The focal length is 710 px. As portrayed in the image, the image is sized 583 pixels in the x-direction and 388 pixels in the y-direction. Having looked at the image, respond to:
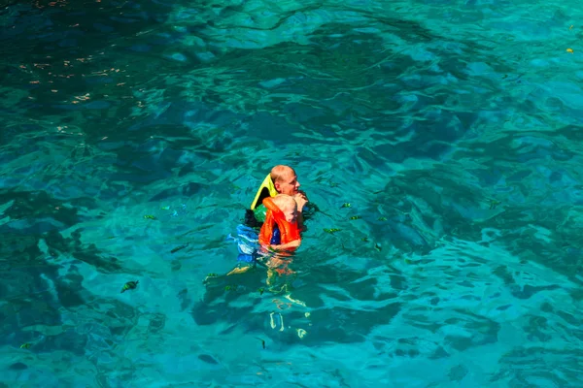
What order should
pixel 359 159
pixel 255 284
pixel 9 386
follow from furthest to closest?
pixel 359 159, pixel 255 284, pixel 9 386

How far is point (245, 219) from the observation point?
23.5 feet

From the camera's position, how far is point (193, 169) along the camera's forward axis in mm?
8328

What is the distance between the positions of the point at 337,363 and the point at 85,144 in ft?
14.8

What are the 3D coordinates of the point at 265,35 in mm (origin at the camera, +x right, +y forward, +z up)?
(-420, 11562, 2590)

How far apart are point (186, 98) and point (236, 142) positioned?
4.10 feet

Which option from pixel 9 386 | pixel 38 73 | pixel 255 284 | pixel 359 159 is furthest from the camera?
pixel 38 73

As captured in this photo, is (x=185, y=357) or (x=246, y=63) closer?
(x=185, y=357)

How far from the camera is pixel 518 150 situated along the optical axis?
8648mm

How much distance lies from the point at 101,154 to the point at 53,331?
291 centimetres

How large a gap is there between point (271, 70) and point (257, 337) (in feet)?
17.4

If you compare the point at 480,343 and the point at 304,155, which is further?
the point at 304,155

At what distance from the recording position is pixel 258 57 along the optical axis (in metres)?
10.8

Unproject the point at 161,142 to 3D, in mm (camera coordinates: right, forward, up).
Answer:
(-1602, 8758, 642)

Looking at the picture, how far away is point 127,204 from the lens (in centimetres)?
777

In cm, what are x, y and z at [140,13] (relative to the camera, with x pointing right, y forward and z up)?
(-259, 1215, 310)

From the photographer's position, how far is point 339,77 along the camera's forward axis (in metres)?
10.2

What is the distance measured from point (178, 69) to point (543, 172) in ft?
17.4

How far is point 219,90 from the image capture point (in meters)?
9.86

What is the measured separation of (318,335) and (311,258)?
3.22 feet

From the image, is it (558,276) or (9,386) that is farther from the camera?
(558,276)

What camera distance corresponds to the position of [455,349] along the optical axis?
593 centimetres

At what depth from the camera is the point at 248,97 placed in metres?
9.71
